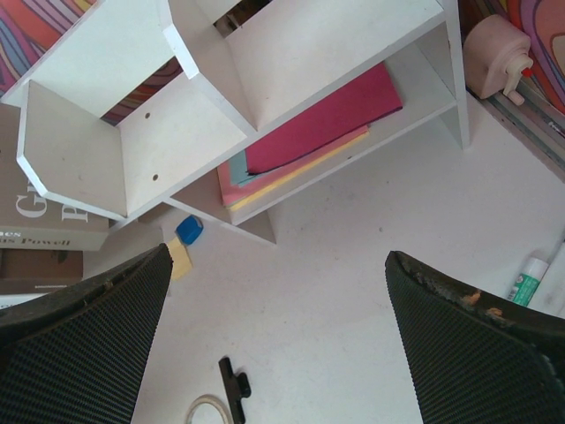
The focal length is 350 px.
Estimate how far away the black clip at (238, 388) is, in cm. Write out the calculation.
Real span ≈ 3.8 cm
Edges: (226, 392), (249, 386)
Apparent span = √((249 − 226)² + (392 − 386)²) = 24 px
Distance = focal length × real span ÷ apparent span = 350 × 3.8 ÷ 24 = 55.4 cm
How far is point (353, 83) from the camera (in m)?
0.43
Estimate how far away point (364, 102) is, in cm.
41.8
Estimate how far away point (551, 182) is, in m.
0.41
